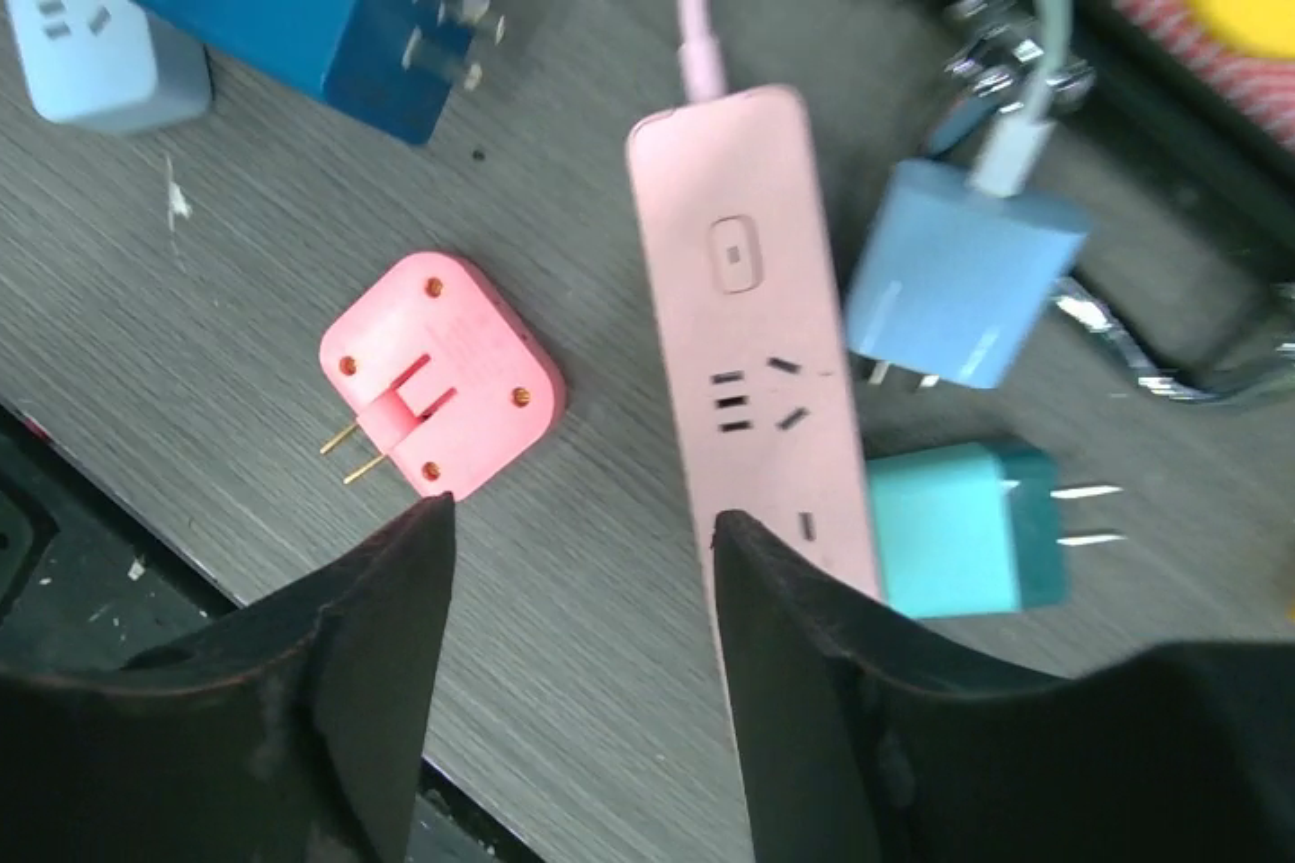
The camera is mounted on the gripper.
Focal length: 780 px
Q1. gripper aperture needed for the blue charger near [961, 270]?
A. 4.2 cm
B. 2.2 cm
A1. A. 4.2 cm

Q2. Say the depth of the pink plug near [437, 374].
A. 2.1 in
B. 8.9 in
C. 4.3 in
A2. B. 8.9 in

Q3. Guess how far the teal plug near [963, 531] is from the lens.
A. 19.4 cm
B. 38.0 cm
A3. A. 19.4 cm

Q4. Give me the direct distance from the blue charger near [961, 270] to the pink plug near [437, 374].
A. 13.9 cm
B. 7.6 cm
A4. A. 13.9 cm

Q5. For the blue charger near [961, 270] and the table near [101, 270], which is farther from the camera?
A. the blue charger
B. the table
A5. B. the table

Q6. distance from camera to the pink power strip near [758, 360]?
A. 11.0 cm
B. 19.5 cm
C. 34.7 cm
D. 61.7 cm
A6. B. 19.5 cm

